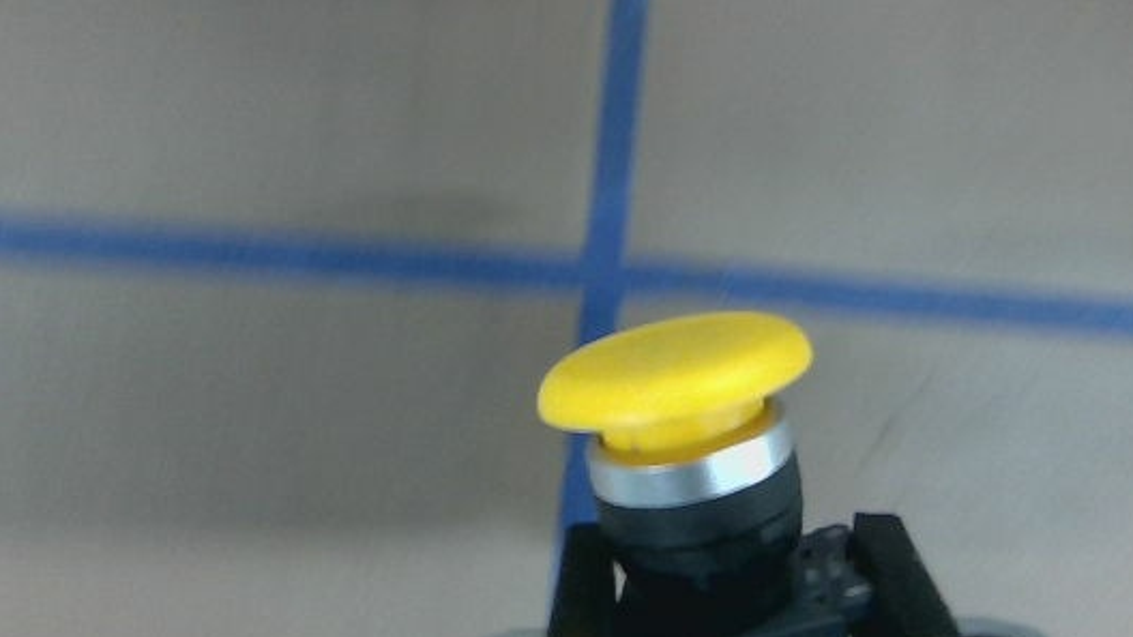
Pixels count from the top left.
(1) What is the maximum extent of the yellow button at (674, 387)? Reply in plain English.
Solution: That's around 1.6 inches.
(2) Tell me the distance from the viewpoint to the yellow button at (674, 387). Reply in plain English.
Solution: I'd estimate 5.5 inches.
